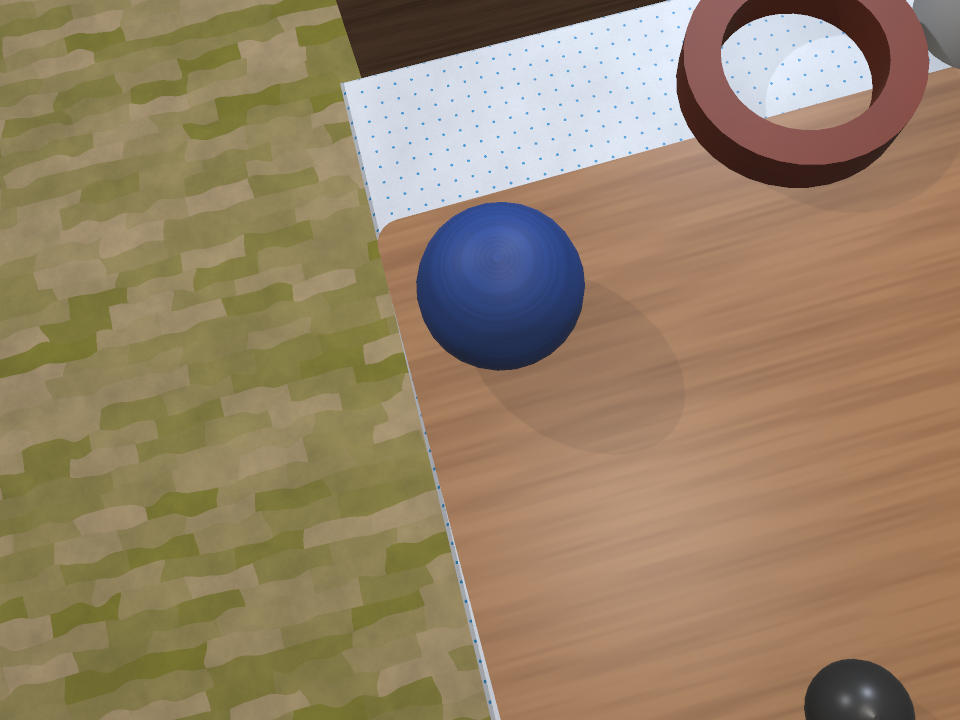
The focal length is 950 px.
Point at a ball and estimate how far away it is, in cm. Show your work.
Location: (500, 286)
Opposite edges: (474, 206), (526, 365)
Apparent size = sqrt((526 - 474)^2 + (365 - 206)^2) = 167 px
True size ≈ 6.8 cm
Distance from the camera = focal length * true size / apparent size = 950 * 6.8 / 167 = 38.7 cm
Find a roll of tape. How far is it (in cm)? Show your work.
Location: (791, 149)
Opposite edges: (677, 94), (923, 94)
Apparent size = 923 - 677 = 246 px
True size ≈ 10.8 cm
Distance from the camera = focal length * true size / apparent size = 950 * 10.8 / 246 = 41.7 cm
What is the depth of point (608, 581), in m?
0.401
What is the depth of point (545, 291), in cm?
36.9
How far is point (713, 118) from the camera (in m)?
0.426
